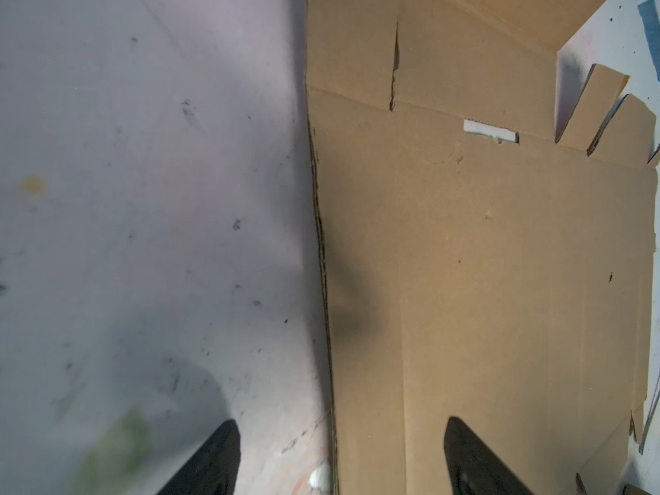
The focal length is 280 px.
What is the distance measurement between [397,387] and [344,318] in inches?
1.83

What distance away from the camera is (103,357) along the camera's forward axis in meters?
0.082

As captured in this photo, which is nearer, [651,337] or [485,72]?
[485,72]

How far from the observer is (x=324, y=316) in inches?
4.55

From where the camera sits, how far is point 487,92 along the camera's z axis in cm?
16.4

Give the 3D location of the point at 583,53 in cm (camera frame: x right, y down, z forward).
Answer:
(20.1, -14.3, 22.6)

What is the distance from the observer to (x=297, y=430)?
10.9 cm

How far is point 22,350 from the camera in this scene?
0.075m

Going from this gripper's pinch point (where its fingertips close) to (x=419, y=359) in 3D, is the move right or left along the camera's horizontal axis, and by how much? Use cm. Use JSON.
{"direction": "right", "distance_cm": 4.4}

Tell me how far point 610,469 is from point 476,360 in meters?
0.307

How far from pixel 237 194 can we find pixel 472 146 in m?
0.131

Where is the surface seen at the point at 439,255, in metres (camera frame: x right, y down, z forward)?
(0.058, 0.005, 0.145)

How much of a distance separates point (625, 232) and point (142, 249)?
406mm

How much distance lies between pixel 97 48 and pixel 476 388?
0.218 m

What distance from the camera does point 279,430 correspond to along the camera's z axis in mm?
105

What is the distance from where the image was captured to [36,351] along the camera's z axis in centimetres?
7.6

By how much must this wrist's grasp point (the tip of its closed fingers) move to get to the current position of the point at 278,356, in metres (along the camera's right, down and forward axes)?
(-0.022, -0.019, 0.017)

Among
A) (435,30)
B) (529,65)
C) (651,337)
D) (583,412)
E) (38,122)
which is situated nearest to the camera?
(38,122)

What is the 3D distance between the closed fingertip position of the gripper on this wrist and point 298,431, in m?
0.028

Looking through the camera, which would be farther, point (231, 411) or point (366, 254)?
point (366, 254)

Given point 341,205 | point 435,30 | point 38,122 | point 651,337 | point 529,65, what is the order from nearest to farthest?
point 38,122 → point 341,205 → point 435,30 → point 529,65 → point 651,337

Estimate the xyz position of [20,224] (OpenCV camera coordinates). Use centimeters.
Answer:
(-8.0, -0.6, 7.6)

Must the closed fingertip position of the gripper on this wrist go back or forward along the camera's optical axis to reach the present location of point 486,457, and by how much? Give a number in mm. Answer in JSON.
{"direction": "back", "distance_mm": 22}

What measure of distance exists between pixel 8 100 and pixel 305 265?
0.090 meters

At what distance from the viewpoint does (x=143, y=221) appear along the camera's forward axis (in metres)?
0.088

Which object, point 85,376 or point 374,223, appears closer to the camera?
point 85,376

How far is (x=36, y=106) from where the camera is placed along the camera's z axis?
0.079 meters
